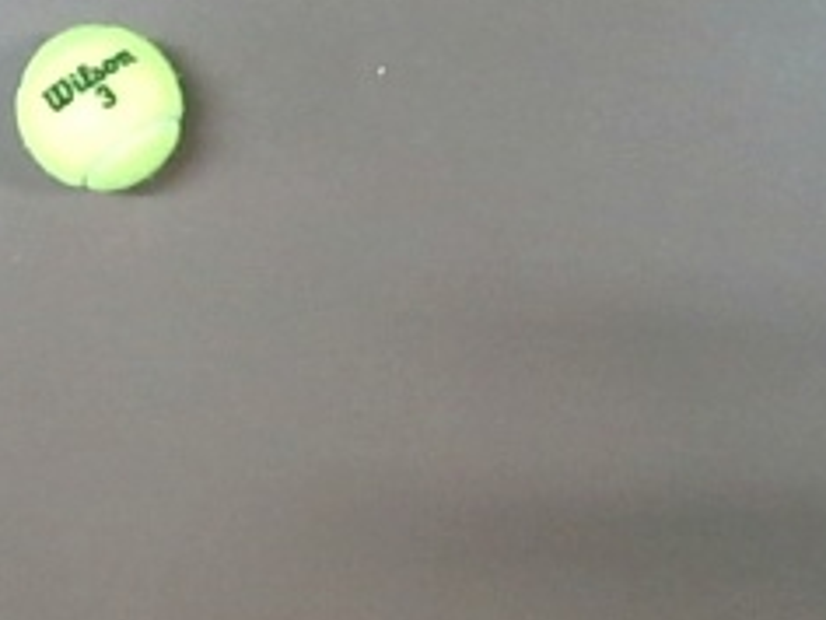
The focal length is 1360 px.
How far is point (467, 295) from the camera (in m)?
0.617
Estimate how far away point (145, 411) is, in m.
0.627
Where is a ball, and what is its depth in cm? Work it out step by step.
Location: (96, 96)
Opposite edges: (19, 108), (183, 108)
Apparent span = 183 - 19 = 164 px
Real span ≈ 6.7 cm
Depth = focal length × real span / apparent span = 1360 × 6.7 / 164 = 55.6 cm
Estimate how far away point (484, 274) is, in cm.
61.5
